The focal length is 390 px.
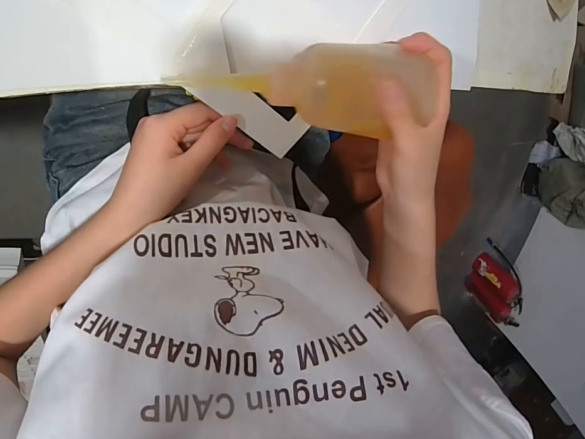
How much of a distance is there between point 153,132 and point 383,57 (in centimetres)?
17.0

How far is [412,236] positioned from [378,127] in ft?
0.34

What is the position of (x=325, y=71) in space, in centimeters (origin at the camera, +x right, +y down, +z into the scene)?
(2.3, -9.1, 22.8)

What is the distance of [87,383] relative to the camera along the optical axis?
0.17m

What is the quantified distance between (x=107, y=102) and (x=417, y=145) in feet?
0.92

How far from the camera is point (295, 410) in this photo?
0.20 m

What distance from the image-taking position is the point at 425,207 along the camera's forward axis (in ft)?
0.99

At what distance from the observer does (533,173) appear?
1997 mm

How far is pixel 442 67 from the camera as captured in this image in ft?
0.81

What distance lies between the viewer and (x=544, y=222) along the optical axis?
1.93 metres

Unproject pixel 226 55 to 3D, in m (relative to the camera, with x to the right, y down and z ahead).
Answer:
(-0.046, -0.120, 0.261)

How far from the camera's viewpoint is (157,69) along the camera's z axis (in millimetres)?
248

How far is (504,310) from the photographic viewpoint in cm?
214.3

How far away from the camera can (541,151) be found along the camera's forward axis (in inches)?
74.69

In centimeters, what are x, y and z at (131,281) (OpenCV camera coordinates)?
(-10.0, 4.2, 22.7)
